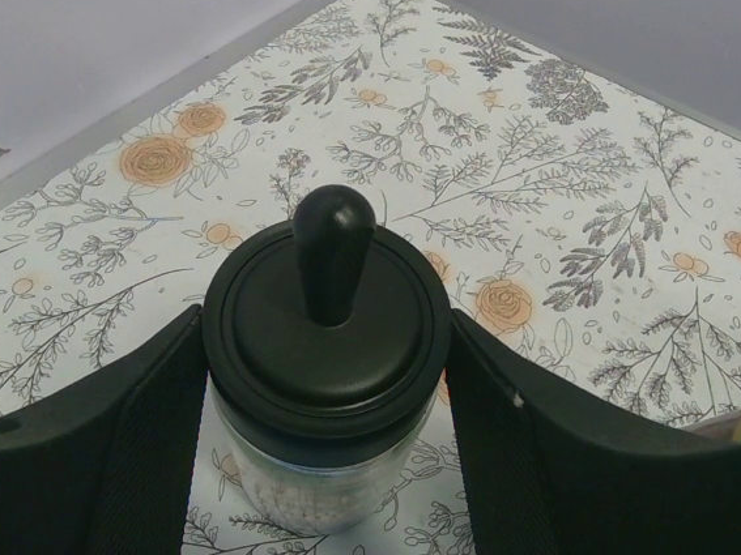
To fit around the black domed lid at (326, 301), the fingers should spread 62 millimetres.
